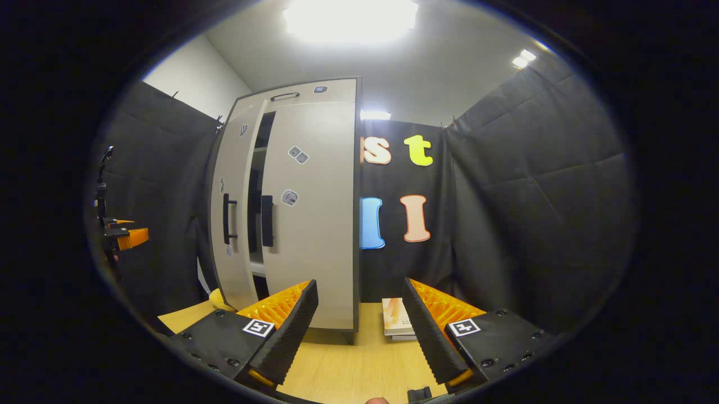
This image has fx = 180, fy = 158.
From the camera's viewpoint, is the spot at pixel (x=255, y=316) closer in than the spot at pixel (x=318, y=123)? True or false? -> true
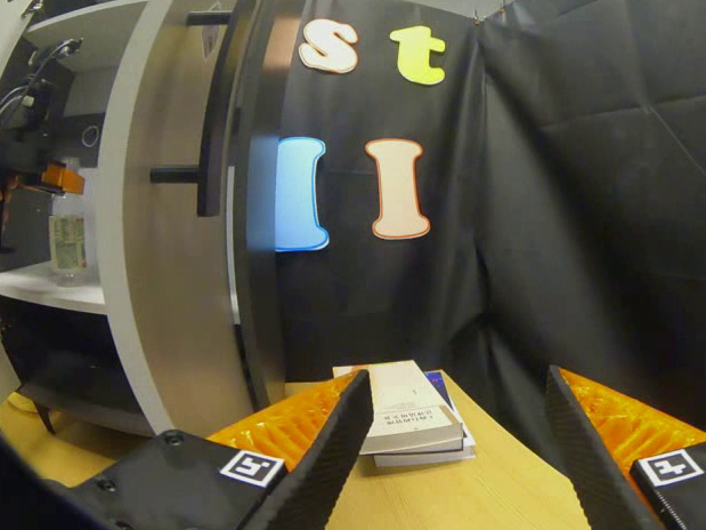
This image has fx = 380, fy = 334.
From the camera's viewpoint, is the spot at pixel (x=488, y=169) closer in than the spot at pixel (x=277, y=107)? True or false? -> false
